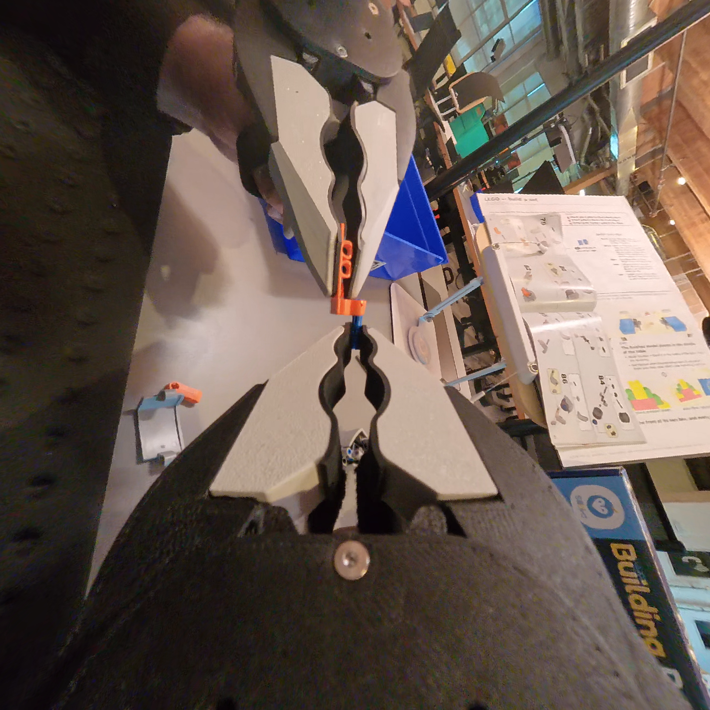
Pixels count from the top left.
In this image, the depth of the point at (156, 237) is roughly 9.2 in.
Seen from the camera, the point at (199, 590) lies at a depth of 1.8 in.
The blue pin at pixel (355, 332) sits 5.3 in from the camera.
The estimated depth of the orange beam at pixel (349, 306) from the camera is 5.4 in.
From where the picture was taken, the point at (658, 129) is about 187.1 in away.
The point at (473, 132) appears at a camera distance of 103.4 in.
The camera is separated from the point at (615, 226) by 19.8 in.
